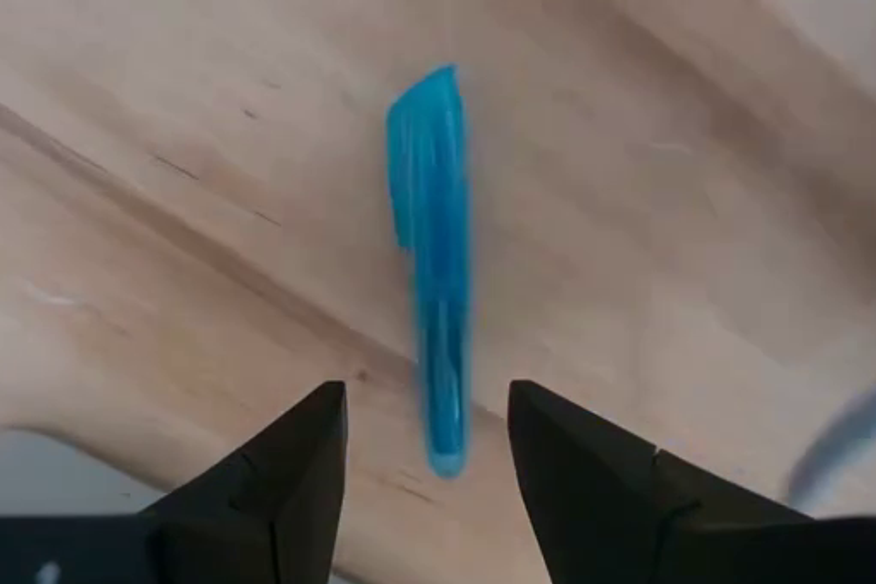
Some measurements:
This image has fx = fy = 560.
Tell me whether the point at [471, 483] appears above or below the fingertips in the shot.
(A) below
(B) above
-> (A)
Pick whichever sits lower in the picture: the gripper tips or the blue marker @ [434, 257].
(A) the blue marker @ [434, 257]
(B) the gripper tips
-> (B)
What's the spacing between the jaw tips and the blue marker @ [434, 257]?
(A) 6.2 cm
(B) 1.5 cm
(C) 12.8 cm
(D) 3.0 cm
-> (D)
